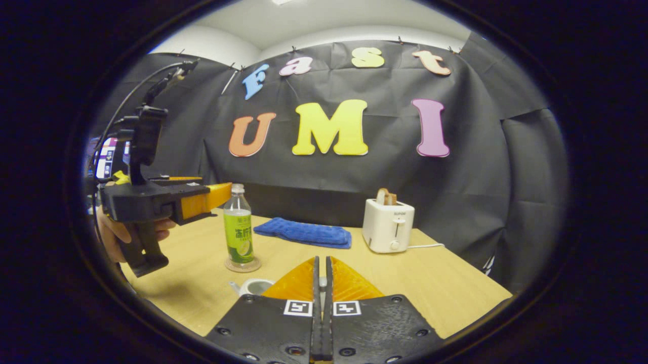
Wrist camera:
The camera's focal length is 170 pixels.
* **the spot at x=296, y=290 depth value:** 8.2 cm
* **estimated 3D distance, the spot at x=390, y=209 to the spot at x=346, y=78:** 78.4 cm
* **the spot at x=245, y=131 distance to camera:** 83.7 cm
* **more distant of the spot at x=400, y=121 / the spot at x=334, y=64:** the spot at x=334, y=64
* **the spot at x=309, y=184 observed depth:** 71.6 cm
